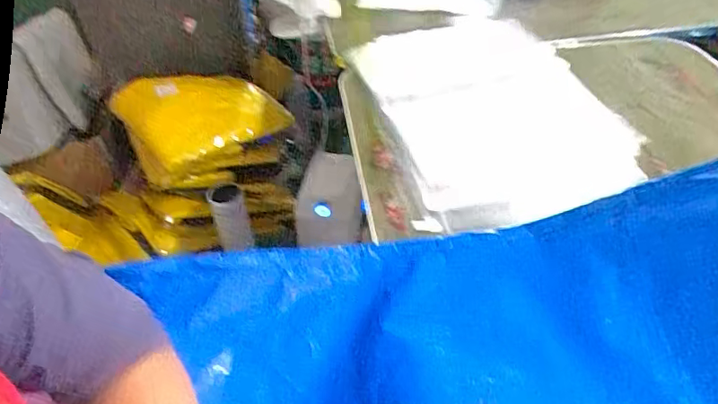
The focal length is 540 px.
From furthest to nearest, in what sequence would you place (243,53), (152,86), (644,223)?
(243,53), (152,86), (644,223)

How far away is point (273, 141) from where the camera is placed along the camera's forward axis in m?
1.01

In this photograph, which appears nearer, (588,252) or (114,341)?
(114,341)

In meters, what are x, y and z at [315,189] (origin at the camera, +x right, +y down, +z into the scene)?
(-0.084, -0.023, 1.036)

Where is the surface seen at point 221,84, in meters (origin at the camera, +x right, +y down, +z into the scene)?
(-0.253, -0.215, 0.990)

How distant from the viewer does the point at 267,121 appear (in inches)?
39.71

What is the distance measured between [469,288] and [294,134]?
0.61m

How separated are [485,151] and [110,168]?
2.344 ft

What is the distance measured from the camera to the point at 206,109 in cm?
96.5

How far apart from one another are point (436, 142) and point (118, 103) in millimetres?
614

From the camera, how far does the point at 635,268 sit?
1.558 feet

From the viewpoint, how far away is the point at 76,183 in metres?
1.06

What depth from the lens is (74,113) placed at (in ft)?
3.41

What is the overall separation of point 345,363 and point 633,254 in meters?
0.27

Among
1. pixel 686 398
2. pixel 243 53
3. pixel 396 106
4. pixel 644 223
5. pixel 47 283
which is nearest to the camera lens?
pixel 47 283

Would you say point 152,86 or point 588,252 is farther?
point 152,86

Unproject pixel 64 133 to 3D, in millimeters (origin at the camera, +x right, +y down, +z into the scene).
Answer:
(-552, -129, 1011)

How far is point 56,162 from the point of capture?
1.06 meters

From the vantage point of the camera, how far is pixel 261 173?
106.7 cm

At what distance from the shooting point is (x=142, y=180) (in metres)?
1.02

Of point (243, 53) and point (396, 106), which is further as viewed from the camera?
point (243, 53)

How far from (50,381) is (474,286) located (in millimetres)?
332

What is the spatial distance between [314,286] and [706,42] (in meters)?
0.95
